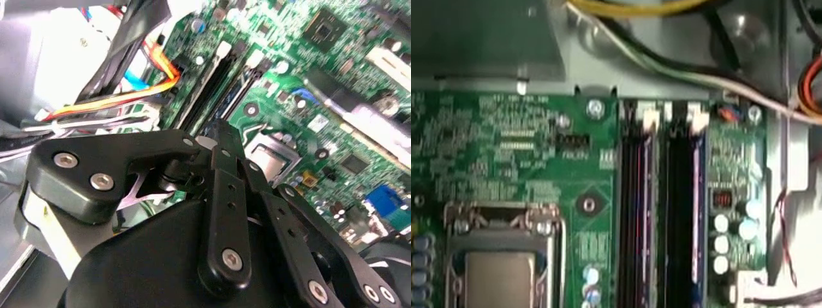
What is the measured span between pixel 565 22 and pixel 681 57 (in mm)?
58

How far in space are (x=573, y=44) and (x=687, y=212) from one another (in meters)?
0.097

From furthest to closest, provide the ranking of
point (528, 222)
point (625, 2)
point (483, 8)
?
point (625, 2) → point (528, 222) → point (483, 8)

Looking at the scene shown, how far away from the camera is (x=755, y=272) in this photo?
0.188 m

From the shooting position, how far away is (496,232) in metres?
0.205

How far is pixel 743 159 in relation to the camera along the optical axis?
8.56 inches

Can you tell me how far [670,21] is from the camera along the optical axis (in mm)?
236

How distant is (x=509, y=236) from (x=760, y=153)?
11.9 centimetres

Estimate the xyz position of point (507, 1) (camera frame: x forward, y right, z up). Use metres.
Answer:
(0.147, -0.033, 0.045)

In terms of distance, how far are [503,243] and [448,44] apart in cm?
8.3

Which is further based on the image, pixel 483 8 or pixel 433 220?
pixel 433 220

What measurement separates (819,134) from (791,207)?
0.128 ft

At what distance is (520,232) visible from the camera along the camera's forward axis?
0.676ft

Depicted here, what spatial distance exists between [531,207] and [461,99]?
0.059m

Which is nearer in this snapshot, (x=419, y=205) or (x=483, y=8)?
(x=483, y=8)

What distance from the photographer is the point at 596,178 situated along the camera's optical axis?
214mm

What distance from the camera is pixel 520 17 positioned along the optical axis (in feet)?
0.522

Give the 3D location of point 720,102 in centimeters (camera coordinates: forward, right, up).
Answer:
(21.5, 4.6, 2.3)

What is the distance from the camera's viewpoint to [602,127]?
0.713 ft

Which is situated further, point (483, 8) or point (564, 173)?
point (564, 173)

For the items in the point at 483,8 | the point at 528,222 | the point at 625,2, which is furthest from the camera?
the point at 625,2

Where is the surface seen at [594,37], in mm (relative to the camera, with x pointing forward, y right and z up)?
(233, -10, 55)

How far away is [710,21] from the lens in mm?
236
